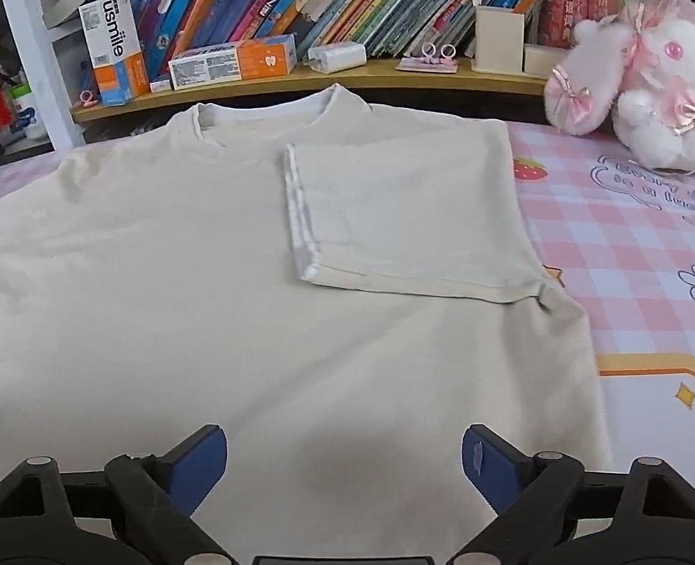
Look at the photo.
[request] Pixel column 423, row 431 is it farther from camera than pixel column 334, row 121? Write 1 for yes and 0 for no.
[reply] 0
[request] Tell me how far into the scene pixel column 686, row 298 sits, measured from the camera. Measure in centimeters.
[reply] 23.1 centimetres
[request] Is pixel column 246, row 64 or is pixel column 481, row 169 the farther one from the camera?
[reply] Pixel column 246, row 64
[request] Could you figure out which of pixel column 193, row 133 and pixel column 119, row 421 is farther away?
[reply] Pixel column 193, row 133
